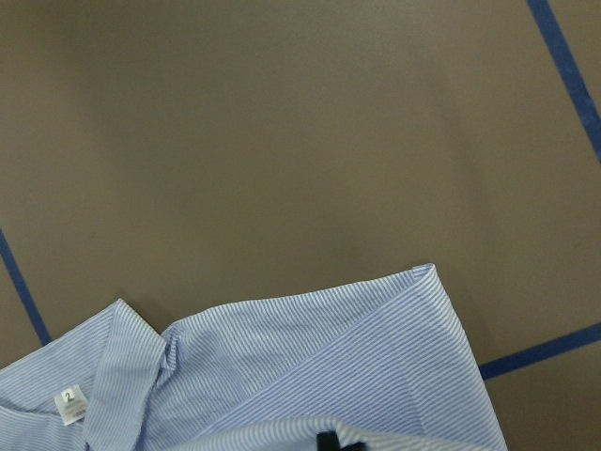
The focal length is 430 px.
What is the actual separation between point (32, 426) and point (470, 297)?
33.5 cm

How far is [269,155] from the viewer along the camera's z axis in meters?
0.283

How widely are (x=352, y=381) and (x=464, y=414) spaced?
0.071 metres

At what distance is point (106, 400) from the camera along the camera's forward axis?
319 millimetres

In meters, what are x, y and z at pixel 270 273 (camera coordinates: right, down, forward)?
(-0.020, 0.033, 0.289)

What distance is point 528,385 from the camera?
26.3 cm

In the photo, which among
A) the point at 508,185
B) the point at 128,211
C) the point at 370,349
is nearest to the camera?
the point at 508,185

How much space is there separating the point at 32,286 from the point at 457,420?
1.028ft

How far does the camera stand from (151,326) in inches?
12.18

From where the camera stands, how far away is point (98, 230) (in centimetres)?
31.1

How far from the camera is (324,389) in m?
0.286

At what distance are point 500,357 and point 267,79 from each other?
22.7cm

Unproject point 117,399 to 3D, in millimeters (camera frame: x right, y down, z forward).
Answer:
(-134, 128, 317)

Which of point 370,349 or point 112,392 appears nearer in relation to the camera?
point 370,349

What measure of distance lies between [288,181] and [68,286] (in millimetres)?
183

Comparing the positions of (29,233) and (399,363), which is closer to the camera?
(399,363)

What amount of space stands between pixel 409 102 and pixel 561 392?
0.645 feet

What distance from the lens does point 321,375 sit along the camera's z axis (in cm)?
28.6

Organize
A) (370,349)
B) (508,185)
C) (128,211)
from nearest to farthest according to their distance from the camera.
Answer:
(508,185)
(370,349)
(128,211)

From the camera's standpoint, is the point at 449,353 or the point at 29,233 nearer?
the point at 449,353

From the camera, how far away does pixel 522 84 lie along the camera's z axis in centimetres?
25.2

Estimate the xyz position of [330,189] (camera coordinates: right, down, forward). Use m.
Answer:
(0.018, -0.022, 0.277)

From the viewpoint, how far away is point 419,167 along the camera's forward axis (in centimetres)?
26.6
